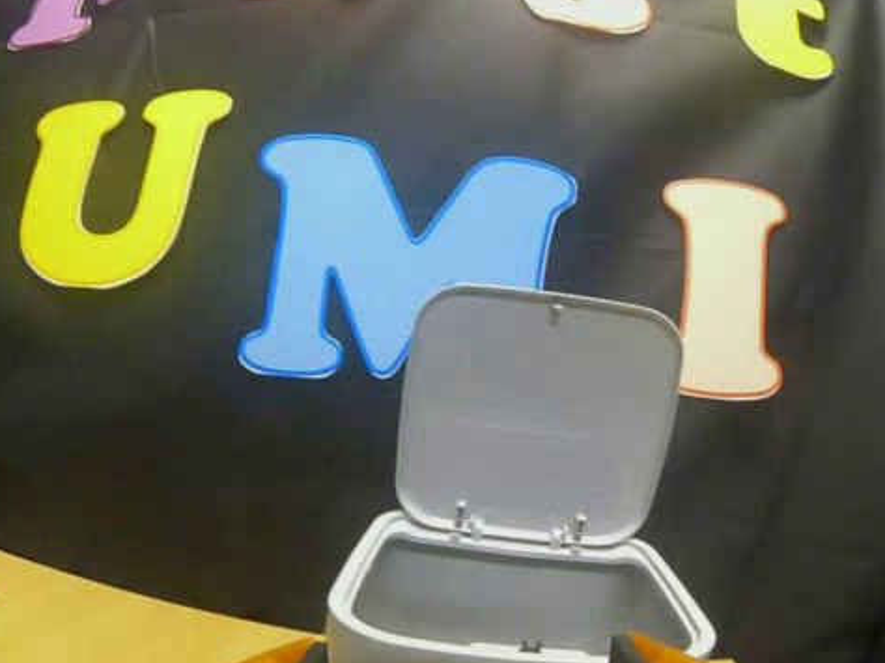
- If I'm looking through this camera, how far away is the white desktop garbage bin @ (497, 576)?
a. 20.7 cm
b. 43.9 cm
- b.
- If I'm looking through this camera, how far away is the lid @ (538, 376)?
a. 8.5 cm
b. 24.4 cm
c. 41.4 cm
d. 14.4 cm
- c.
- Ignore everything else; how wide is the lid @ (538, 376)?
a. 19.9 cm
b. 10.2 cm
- a.
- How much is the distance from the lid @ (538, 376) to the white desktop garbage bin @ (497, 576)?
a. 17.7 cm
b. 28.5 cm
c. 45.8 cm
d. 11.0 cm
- a.
